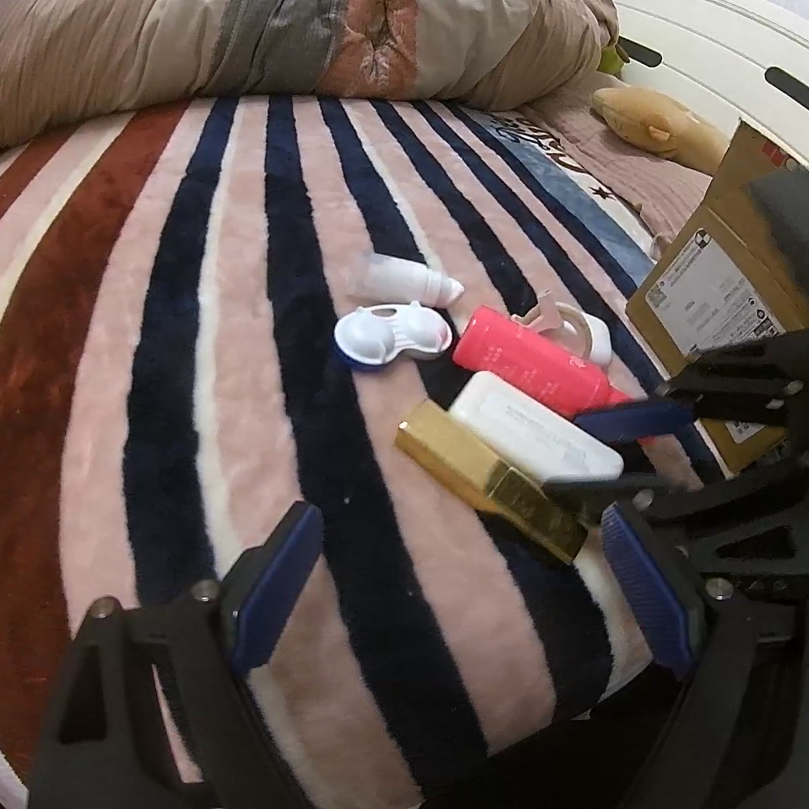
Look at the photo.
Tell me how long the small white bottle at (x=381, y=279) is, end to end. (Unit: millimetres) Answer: 59
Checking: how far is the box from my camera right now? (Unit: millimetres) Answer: 218
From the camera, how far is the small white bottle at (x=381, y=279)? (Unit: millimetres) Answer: 202
